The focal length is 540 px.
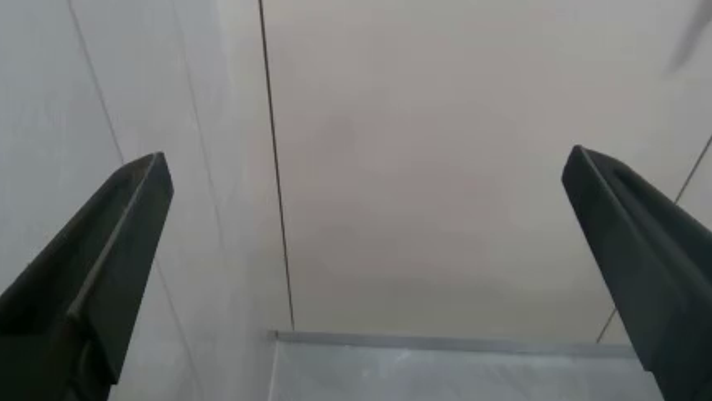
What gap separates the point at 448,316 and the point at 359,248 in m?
0.173

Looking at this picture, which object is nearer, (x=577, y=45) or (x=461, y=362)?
(x=577, y=45)

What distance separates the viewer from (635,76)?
494mm

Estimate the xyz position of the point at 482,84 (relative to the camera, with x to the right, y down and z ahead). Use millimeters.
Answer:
(117, -107, 500)

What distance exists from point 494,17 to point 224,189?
0.936 feet

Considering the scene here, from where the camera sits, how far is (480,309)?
0.708m

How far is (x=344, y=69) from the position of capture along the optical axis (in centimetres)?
49.3

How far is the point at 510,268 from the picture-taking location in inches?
25.89

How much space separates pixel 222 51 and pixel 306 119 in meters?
0.103

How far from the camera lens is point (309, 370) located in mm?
820

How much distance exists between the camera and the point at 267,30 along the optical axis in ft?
1.538

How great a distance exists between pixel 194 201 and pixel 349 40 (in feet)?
0.639

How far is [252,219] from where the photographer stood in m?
0.608

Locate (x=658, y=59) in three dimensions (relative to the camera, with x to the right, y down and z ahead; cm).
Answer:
(26.8, -12.5, 48.4)

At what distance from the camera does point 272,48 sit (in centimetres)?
47.9

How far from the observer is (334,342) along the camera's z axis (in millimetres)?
798

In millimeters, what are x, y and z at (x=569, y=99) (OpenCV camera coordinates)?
(200, -95, 509)

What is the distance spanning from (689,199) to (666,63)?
0.180 meters

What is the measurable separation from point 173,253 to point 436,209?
30.5 centimetres

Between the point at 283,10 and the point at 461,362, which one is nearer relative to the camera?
the point at 283,10

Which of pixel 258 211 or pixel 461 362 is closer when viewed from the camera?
pixel 258 211
